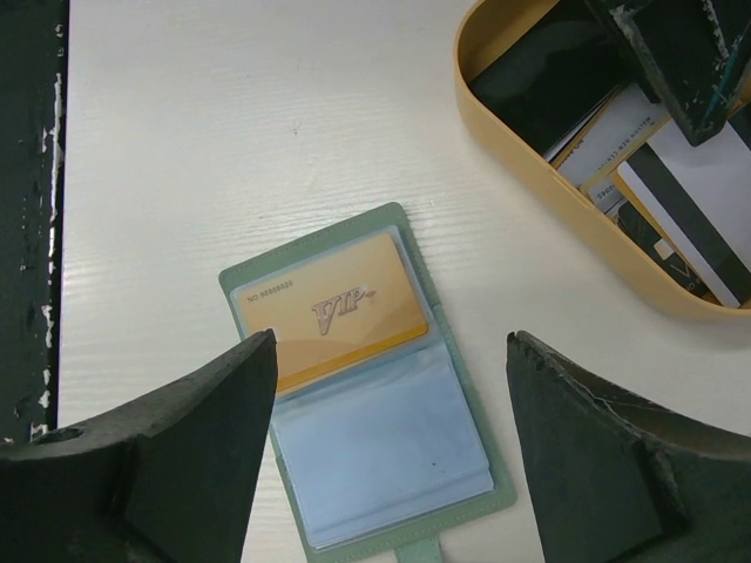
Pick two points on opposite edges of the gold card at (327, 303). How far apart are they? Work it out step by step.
Physical size ≈ 5.6 cm
Edges: (310, 262), (352, 364)
Size in pixels = √((352 - 310)² + (364 - 262)²) = 110 px
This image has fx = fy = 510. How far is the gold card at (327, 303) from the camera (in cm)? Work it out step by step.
Distance from the camera = focal length · physical size / size in pixels = 510 · 5.6 / 110 = 26.0 cm
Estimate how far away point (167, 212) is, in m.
0.287
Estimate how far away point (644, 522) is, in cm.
6.7
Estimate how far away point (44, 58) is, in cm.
31.4
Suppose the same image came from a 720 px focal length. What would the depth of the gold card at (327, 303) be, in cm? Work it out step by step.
Distance from the camera = focal length · physical size / size in pixels = 720 · 5.6 / 110 = 36.7 cm
